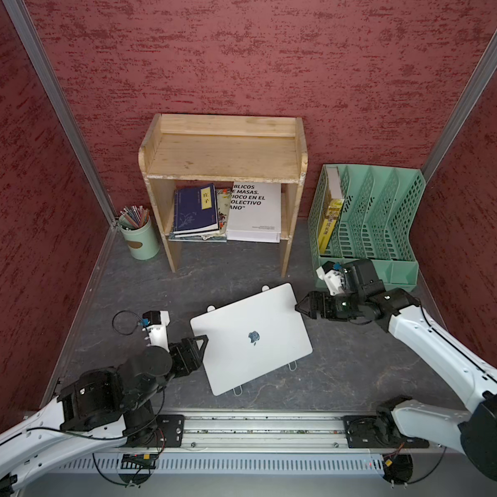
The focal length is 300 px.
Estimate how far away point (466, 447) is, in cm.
45.5
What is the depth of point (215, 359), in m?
0.773
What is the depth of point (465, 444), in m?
0.452
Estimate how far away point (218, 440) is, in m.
0.748
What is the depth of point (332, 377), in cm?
84.4
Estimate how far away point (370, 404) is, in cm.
80.4
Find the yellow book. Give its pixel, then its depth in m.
(324, 241), 1.065 m
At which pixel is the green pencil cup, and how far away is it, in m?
(146, 247), 1.067 m
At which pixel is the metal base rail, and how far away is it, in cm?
(168, 442), 73.5 cm
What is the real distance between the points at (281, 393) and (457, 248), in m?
0.706
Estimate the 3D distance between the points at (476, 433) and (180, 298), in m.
0.795
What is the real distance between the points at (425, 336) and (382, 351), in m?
0.435
